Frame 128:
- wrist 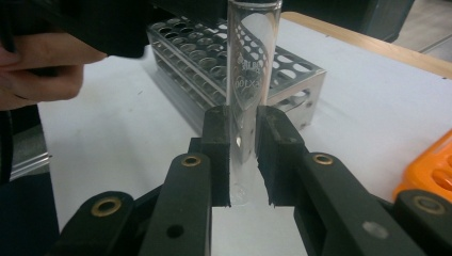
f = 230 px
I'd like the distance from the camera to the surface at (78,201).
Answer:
219 mm.
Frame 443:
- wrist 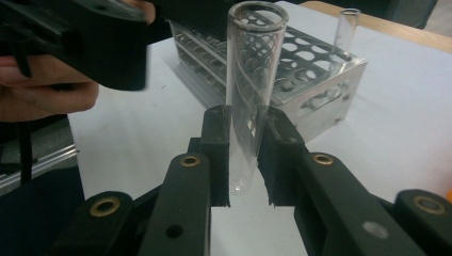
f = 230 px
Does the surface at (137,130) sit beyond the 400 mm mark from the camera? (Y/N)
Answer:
N.
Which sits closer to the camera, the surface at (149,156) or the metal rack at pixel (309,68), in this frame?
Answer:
The metal rack at pixel (309,68).
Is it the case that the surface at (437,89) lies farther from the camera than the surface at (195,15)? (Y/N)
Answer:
Y.
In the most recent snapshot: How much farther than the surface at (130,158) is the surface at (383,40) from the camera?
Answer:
126 mm.
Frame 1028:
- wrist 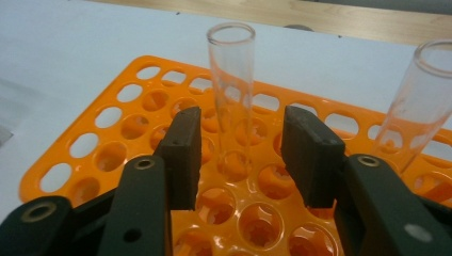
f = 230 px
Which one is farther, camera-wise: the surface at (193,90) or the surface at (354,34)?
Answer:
The surface at (354,34).
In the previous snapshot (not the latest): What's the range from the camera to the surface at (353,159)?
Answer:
223 mm.
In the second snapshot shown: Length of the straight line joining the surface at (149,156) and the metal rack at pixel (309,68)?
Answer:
181 mm.
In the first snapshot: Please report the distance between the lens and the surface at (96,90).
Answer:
353 mm.
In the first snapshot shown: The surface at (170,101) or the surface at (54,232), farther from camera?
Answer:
The surface at (170,101).
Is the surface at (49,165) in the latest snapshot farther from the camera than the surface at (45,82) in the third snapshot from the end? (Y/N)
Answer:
N.
